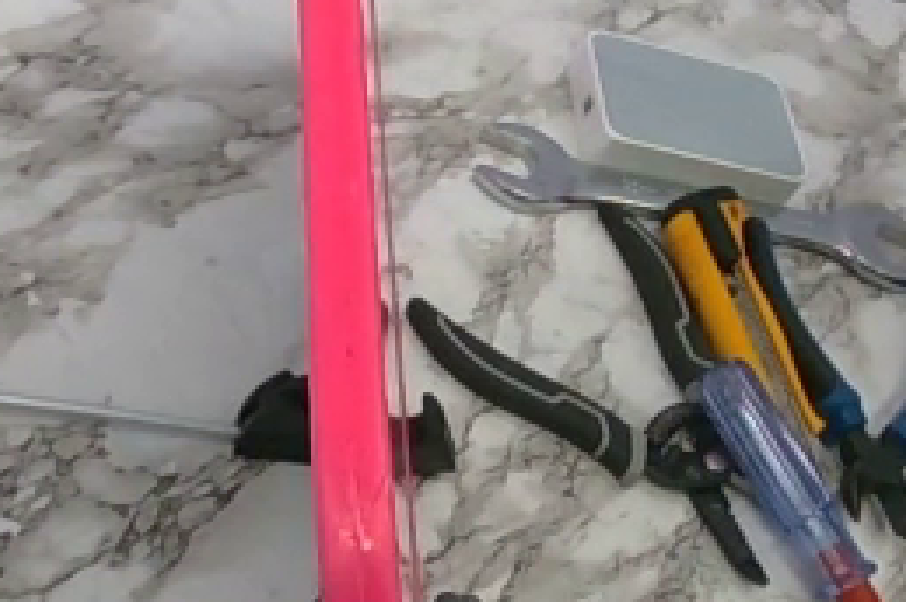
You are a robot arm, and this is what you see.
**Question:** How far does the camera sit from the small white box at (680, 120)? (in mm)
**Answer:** about 599 millimetres

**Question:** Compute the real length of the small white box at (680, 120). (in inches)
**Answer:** about 4 inches

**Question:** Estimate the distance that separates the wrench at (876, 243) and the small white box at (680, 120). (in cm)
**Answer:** about 11 centimetres

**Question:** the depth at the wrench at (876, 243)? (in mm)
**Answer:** about 633 millimetres

